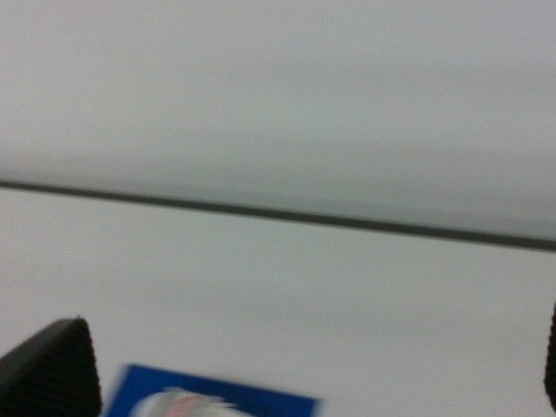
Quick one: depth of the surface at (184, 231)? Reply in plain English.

That's 68.1 centimeters.

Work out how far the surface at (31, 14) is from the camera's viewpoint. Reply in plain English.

60.9 centimeters, roughly.

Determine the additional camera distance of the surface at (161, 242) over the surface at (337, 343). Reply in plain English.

Just about 10.4 centimeters.

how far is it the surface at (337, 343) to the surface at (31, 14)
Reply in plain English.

Estimated: 45.5 centimeters.

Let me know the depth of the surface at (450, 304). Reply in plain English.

Somewhere near 58.5 centimeters.

